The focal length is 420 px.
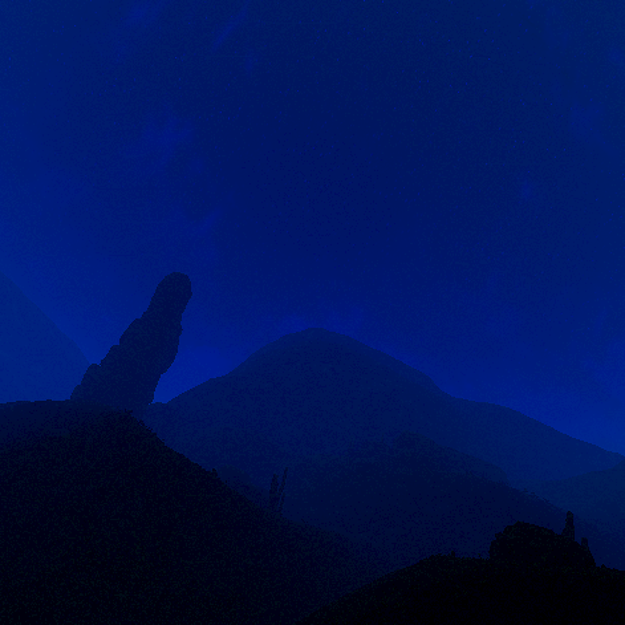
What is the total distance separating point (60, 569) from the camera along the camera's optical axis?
2129cm

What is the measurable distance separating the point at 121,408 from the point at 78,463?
33.4m

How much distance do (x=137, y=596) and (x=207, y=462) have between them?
46924 mm

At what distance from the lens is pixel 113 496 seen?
85.2 ft

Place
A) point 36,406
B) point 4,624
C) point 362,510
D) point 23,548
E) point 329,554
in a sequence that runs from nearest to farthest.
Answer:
1. point 4,624
2. point 23,548
3. point 329,554
4. point 36,406
5. point 362,510

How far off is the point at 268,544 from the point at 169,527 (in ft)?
28.8

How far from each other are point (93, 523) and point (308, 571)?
1628 centimetres

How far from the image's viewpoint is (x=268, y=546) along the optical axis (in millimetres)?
31088

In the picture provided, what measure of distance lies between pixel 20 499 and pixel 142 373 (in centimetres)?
3946

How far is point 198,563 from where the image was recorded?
24.9m

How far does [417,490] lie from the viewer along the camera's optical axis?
51.4 meters

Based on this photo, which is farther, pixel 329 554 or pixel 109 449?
pixel 329 554

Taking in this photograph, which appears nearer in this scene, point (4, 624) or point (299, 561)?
point (4, 624)

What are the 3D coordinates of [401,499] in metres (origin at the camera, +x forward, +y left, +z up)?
(50.32, -10.25, -22.15)

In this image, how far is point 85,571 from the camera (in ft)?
70.5

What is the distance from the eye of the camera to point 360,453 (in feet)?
221

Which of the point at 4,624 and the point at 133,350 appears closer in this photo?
the point at 4,624

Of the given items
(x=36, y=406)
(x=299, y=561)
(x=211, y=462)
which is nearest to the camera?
(x=299, y=561)

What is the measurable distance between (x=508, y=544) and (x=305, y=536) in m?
21.8

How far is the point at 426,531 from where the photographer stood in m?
45.5

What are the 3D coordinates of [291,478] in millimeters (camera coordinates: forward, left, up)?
(61928, 3347, -24705)

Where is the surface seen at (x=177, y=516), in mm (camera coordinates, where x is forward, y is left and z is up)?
(26992, 9049, -13630)

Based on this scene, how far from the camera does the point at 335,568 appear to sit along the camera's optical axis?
34.3 m
